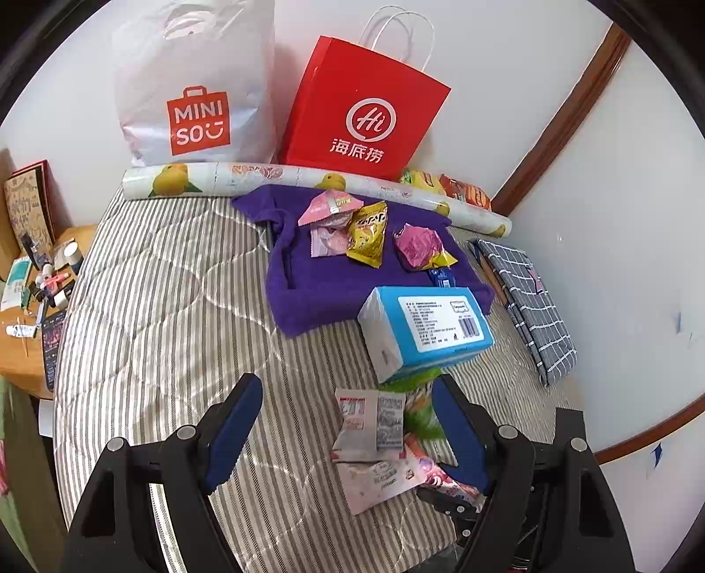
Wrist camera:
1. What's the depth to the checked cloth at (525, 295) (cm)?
The checked cloth at (525, 295) appears at a camera distance of 49.1cm.
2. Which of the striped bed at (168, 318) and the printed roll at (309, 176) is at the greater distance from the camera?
Of the striped bed at (168, 318) and the printed roll at (309, 176), the camera is farther from the printed roll.
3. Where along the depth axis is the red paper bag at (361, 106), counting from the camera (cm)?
The distance between the camera and the red paper bag at (361, 106) comes out to 34.0cm.
